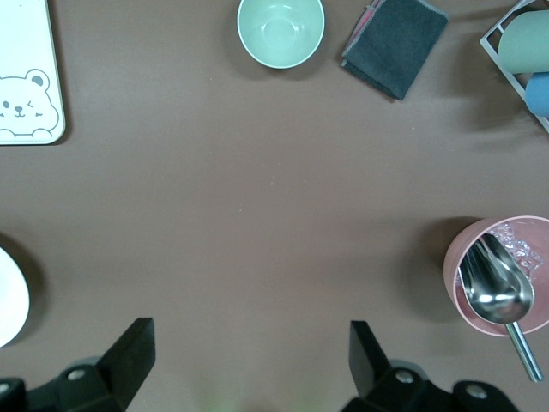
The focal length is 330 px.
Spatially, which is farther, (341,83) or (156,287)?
(156,287)

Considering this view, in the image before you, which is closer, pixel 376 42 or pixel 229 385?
pixel 376 42

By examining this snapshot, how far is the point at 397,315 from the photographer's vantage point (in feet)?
1.99

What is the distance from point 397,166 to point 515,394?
0.52 m

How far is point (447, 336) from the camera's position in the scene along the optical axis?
620mm

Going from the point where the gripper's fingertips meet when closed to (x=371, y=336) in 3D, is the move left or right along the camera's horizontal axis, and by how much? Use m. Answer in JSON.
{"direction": "right", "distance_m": 0.048}

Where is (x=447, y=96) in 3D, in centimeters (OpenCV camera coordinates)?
(27.5, -17.9, 53.1)

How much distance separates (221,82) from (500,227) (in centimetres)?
51.4

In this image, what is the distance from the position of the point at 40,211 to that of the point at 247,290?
1.217ft

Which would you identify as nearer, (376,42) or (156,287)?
(376,42)

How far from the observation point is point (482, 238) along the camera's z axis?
527 millimetres

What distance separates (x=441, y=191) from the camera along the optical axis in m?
0.56

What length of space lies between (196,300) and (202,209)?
0.17 m

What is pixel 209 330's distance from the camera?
1.973 ft

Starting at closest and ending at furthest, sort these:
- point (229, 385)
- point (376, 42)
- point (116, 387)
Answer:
point (116, 387) < point (376, 42) < point (229, 385)

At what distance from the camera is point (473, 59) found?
1.709ft

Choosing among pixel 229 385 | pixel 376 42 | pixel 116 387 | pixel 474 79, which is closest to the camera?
pixel 116 387

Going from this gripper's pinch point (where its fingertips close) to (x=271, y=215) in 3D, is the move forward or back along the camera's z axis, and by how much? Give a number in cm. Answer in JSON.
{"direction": "forward", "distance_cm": 39.8}

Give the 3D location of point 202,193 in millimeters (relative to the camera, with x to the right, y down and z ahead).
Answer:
(-124, -23, 550)

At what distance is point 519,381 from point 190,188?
28.60 inches

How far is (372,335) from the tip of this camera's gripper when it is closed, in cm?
5.9

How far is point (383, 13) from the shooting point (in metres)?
0.49

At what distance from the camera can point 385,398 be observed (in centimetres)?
9.4

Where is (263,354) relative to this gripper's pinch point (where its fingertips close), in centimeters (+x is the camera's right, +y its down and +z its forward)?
(-1.3, 21.5, 45.1)

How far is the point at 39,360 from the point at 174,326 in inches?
10.18

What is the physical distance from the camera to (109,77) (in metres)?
0.51

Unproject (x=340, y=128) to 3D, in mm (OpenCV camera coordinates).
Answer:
(102, -128, 536)
